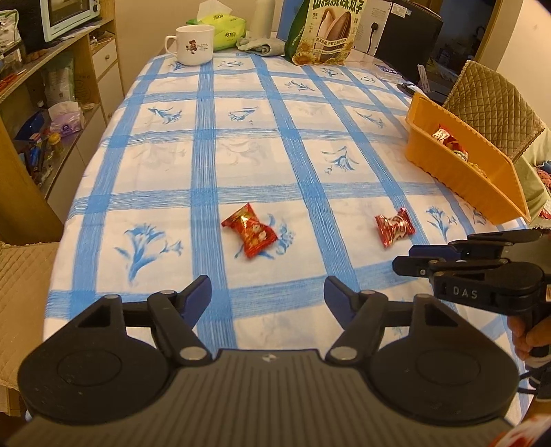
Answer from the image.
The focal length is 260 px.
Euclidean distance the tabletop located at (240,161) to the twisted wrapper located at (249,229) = 0.108 m
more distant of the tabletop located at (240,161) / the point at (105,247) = the tabletop located at (240,161)
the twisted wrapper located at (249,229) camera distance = 0.223 m
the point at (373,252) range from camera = 0.246 m
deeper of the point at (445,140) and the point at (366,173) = the point at (445,140)
